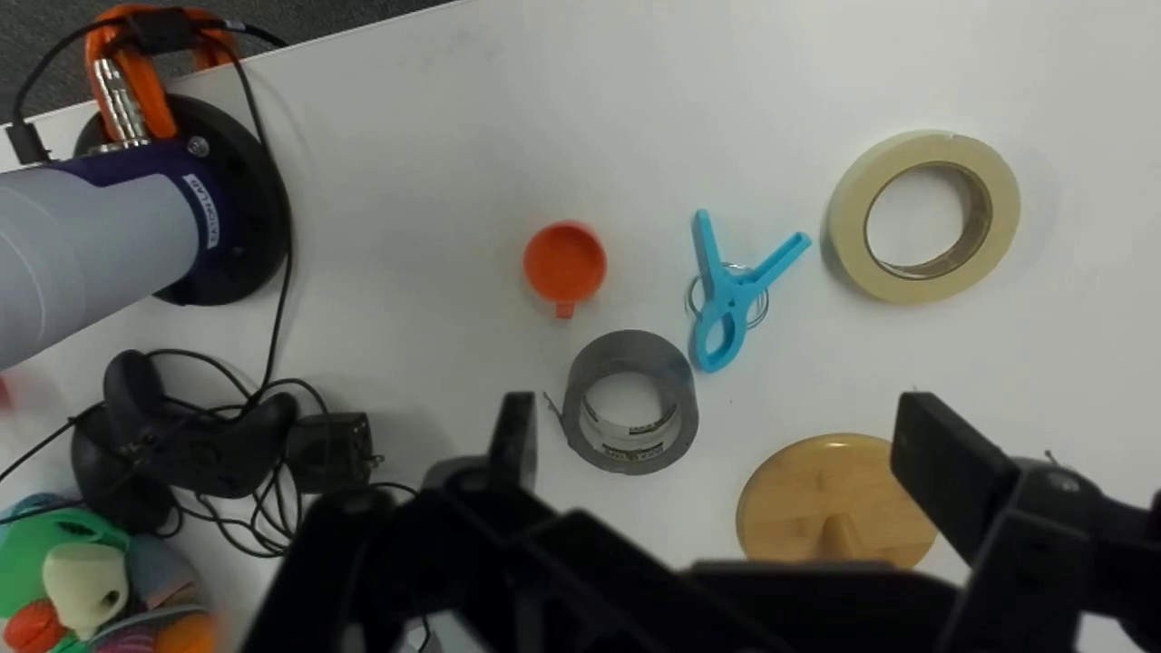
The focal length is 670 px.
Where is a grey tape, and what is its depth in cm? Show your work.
Pixel: (627, 450)
Endpoints: (613, 471), (651, 334)
Size in pixels = √((651 − 613)² + (471 − 334)²) = 142 px
Actual size ≈ 11.0 cm
Distance from the camera = focal length × actual size / size in pixels = 670 × 11.0 / 142 = 51.9 cm
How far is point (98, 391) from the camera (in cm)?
57.4
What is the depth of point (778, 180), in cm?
46.5
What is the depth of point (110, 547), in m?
0.600
